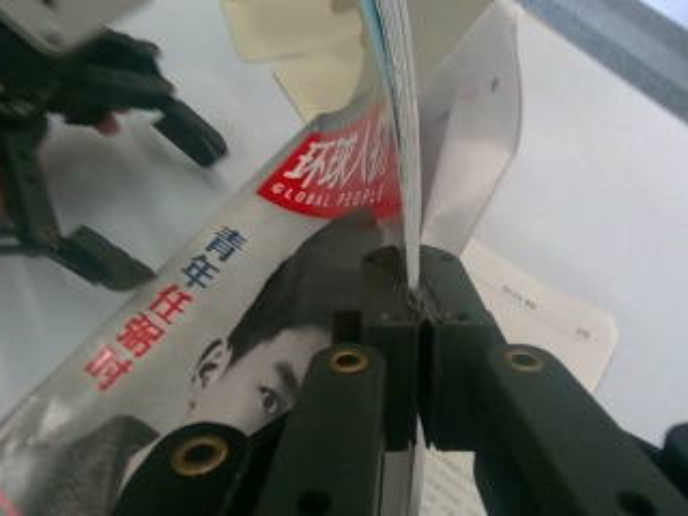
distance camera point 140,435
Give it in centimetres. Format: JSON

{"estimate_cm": 21.1}

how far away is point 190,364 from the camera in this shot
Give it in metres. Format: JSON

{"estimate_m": 0.228}

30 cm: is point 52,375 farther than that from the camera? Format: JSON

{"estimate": false}

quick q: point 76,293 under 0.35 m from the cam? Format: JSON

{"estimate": true}

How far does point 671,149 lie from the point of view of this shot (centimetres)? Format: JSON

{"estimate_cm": 32.8}

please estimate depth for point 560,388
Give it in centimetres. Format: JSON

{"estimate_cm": 6.3}

